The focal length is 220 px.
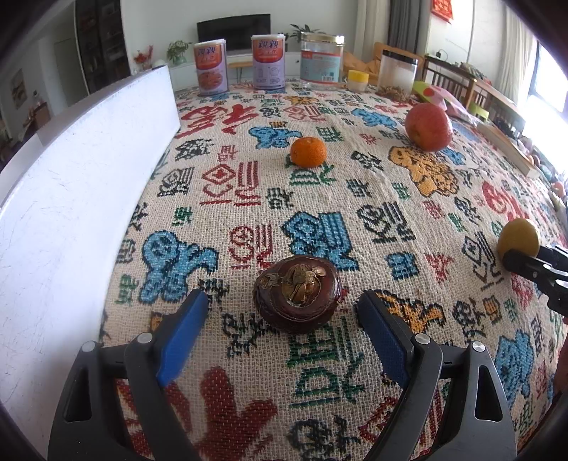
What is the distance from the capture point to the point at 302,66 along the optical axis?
345 millimetres

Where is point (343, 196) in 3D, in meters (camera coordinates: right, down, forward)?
(0.050, -0.031, 0.170)

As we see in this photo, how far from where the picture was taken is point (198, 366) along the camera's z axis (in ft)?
0.31

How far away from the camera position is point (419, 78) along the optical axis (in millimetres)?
1517

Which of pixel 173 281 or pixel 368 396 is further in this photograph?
pixel 173 281

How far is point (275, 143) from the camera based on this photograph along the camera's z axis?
223 mm

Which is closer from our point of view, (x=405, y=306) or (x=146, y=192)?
(x=405, y=306)

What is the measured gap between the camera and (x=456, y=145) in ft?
0.84

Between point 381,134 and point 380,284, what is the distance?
0.708 ft

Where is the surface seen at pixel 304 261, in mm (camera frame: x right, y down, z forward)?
(12, 14, 109)

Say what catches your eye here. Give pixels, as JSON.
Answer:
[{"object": "white flat panel", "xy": [71, 199]}, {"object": "blown-out window", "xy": [549, 89]}]

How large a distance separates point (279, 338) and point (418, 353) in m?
0.07

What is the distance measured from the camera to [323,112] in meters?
0.28

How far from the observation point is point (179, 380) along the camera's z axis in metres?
0.09

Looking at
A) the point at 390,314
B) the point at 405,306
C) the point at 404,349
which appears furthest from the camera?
the point at 405,306

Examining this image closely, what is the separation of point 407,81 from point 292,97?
282 millimetres

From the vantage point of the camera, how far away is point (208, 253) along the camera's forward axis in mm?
137

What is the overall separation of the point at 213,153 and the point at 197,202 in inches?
2.96
